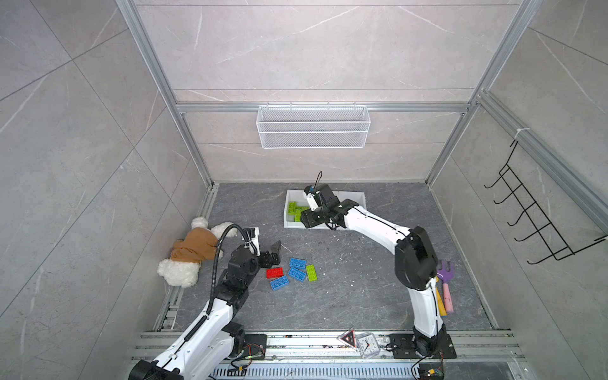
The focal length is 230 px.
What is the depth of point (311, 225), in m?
0.833
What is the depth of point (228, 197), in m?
1.170
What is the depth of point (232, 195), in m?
1.174
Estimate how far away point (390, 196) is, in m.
1.179
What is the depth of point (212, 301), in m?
0.559
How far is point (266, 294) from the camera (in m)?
0.863
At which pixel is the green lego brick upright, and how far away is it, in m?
(312, 273), 0.904 m
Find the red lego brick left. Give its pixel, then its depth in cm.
(271, 273), 89.3 cm
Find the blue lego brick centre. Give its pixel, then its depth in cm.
(294, 273), 89.2 cm
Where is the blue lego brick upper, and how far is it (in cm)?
(301, 264), 91.9 cm
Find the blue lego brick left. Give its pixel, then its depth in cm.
(276, 284), 87.2 cm
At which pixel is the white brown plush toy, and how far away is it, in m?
(197, 247), 0.905 m
